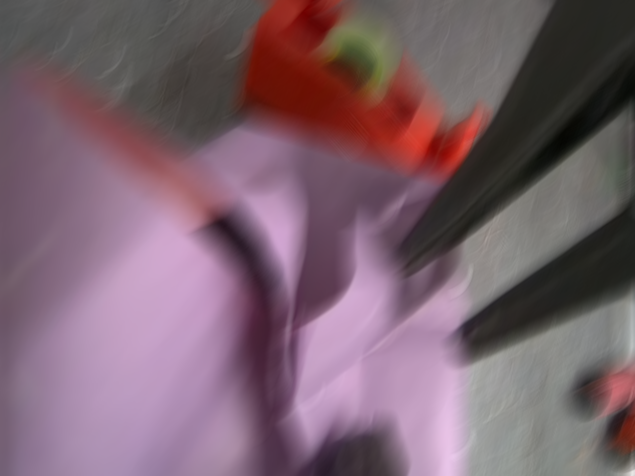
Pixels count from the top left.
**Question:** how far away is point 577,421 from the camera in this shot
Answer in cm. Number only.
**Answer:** 26.6

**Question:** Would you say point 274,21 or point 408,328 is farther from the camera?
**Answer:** point 274,21

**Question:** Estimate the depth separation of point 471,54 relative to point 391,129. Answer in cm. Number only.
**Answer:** 14.3

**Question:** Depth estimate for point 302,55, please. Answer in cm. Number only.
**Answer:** 22.4

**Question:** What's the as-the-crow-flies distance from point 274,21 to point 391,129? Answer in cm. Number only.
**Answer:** 8.6

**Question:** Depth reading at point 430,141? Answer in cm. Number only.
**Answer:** 25.7

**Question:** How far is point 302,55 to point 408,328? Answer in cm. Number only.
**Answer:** 16.8

